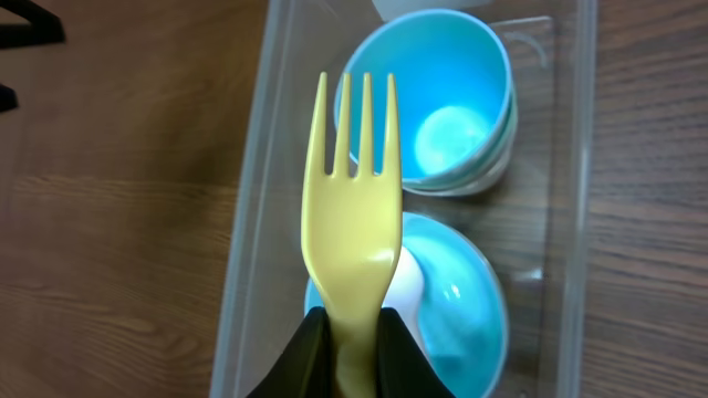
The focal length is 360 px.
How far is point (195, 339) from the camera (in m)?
0.362
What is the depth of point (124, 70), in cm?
51.2
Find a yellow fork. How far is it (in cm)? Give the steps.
Location: (352, 227)
Edge pixels: (302, 235), (401, 235)
Size in pixels = 401 - 302 = 99 px
True size ≈ 2.6 cm
Depth = focal length · true size / size in pixels = 360 · 2.6 / 99 = 9.5 cm
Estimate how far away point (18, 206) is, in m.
0.608
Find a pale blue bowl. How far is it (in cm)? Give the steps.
Location: (462, 322)
Edge pixels: (420, 309), (502, 293)
Size in pixels = √((502 - 420)² + (309 - 293)²) = 84 px
True size ≈ 5.2 cm
Depth = focal length · true size / size in pixels = 360 · 5.2 / 84 = 22.3 cm
